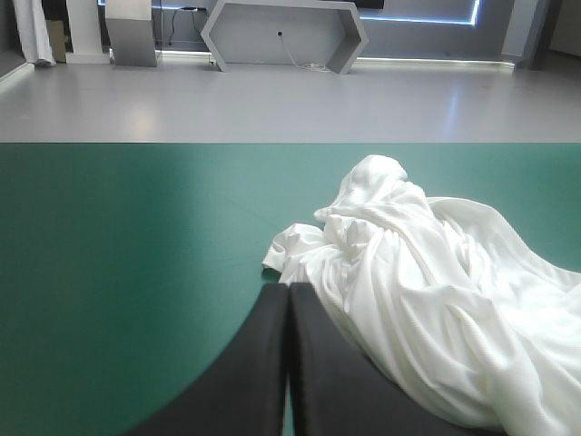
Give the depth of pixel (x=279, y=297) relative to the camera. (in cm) 10.5 centimetres, roughly.
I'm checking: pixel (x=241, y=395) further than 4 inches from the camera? No
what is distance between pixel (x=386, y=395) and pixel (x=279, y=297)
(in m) Best guess: 0.041 metres.
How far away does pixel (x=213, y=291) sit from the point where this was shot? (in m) Roughly 0.376 metres from the viewpoint.
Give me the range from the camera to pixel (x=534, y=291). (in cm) 40.0 centimetres or so.
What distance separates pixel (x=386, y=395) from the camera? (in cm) Approximately 6.9 centimetres.
